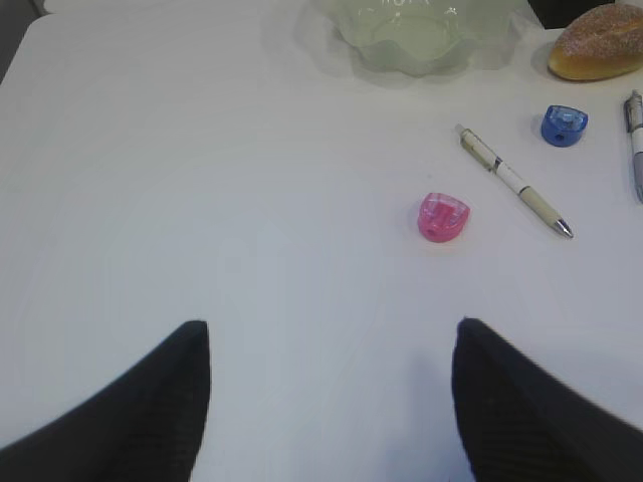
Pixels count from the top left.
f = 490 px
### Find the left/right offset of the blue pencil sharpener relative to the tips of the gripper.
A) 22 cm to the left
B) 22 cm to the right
B

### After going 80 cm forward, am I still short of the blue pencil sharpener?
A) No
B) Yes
A

